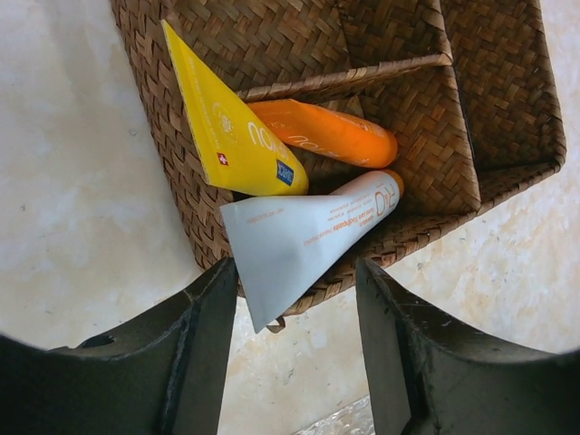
> Distance check: which is farther from the gripper's fingertips, the white toothpaste tube at 304,236 or the wicker basket at 177,190?
the wicker basket
> Say whether the adjacent yellow tube at 231,127 is more than 4 cm off the line the gripper points along. Yes or no?
yes
> The wicker basket at 177,190 is staying where it is; to get the adjacent yellow tube at 231,127 there, must it go farther from the camera or closer to it?
farther
